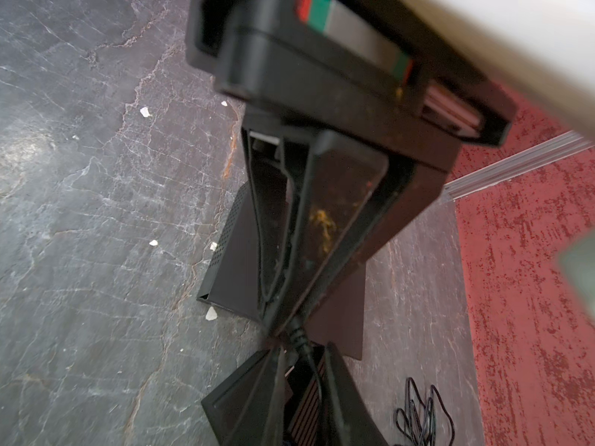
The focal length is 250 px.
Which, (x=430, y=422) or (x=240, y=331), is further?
(x=430, y=422)

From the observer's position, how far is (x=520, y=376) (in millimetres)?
420

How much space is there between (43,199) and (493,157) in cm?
81.7

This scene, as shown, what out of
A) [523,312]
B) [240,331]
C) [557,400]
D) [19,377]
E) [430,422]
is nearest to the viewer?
[19,377]

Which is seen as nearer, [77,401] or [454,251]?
[77,401]

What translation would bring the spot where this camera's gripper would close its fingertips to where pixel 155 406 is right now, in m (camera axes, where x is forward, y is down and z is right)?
(0.059, 0.055, -0.085)

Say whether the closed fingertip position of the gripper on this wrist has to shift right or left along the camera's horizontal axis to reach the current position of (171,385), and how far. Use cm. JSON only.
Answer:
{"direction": "left", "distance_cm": 8.0}

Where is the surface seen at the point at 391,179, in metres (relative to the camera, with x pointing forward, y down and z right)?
(0.075, -0.012, 0.028)

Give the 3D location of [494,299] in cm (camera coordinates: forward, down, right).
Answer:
(50.9, 14.3, 39.8)

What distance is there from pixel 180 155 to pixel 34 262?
0.372ft

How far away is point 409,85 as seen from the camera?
0.196ft

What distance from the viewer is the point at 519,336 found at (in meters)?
0.447

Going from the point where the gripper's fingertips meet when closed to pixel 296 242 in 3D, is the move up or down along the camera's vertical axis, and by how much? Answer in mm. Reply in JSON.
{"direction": "up", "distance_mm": 42}

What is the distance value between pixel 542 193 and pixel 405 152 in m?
0.703

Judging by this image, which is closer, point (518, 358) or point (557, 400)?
point (557, 400)

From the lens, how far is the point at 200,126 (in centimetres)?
23.2

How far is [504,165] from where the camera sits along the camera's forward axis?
0.619 m

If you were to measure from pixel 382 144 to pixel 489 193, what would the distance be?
0.752m

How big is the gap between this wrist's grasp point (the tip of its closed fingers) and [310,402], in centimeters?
11.6

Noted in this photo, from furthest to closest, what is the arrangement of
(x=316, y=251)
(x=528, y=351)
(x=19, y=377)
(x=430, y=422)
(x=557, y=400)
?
1. (x=528, y=351)
2. (x=557, y=400)
3. (x=430, y=422)
4. (x=19, y=377)
5. (x=316, y=251)

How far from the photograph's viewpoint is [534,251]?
1.636ft

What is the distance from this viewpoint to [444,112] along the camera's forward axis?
74 millimetres

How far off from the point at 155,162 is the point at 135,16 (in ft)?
0.451

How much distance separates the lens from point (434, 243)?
1.645ft

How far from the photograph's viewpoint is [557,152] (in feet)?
1.827

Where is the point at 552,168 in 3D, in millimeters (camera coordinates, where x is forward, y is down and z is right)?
(560, -117, 577)

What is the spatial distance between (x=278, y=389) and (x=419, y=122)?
0.080 meters
